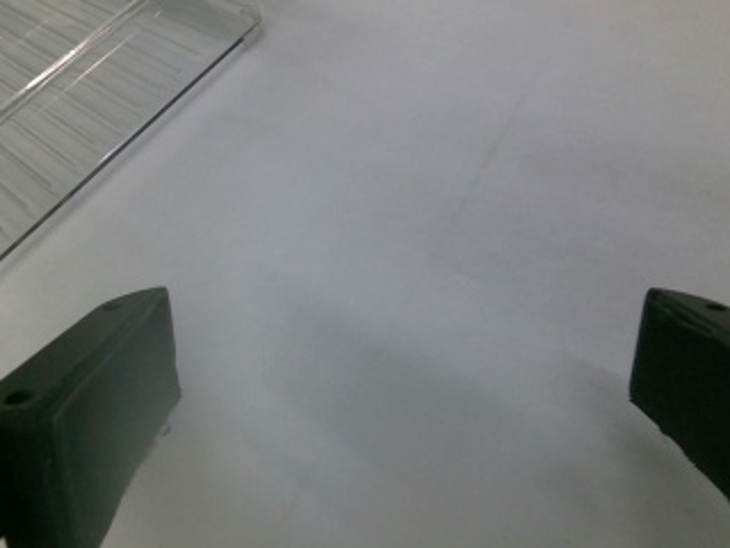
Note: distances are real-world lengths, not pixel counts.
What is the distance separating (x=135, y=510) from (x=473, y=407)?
0.09 m

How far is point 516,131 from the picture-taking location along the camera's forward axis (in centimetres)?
15.2

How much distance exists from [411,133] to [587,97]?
0.06 metres

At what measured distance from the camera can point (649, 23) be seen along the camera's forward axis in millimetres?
163

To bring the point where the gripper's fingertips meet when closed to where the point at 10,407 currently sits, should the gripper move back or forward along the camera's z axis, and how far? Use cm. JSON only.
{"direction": "back", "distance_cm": 5.6}

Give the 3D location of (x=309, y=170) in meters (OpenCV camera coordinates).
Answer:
(-0.018, -0.033, 0.158)

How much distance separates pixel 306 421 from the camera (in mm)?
121

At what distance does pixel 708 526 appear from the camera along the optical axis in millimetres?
99

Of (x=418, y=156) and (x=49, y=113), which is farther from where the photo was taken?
(x=49, y=113)

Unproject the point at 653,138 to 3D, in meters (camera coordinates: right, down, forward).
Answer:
(0.083, -0.039, 0.143)

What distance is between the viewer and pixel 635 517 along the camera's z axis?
10.2 cm

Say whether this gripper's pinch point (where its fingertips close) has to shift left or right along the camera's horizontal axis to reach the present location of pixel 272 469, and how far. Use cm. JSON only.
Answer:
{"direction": "left", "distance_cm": 2.9}

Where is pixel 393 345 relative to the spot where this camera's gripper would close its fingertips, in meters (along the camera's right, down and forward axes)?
(0.000, 0.012, 0.014)

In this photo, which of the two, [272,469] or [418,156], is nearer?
[272,469]

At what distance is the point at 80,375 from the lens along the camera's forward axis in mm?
63

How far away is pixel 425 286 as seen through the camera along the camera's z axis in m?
0.13

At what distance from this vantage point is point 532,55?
0.542 feet

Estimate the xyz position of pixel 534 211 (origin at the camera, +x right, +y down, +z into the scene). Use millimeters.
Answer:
(47, -17, 138)

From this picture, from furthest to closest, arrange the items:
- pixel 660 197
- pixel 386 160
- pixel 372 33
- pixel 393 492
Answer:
1. pixel 372 33
2. pixel 386 160
3. pixel 660 197
4. pixel 393 492

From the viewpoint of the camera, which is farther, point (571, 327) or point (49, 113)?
point (49, 113)

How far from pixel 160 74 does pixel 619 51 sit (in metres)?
0.16

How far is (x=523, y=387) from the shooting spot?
0.12m

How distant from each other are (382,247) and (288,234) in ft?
0.10

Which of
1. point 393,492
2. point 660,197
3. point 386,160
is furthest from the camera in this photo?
point 386,160

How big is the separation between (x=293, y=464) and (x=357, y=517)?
0.063 feet

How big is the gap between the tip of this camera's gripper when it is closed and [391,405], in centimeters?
2.6

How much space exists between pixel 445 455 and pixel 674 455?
4.8 cm
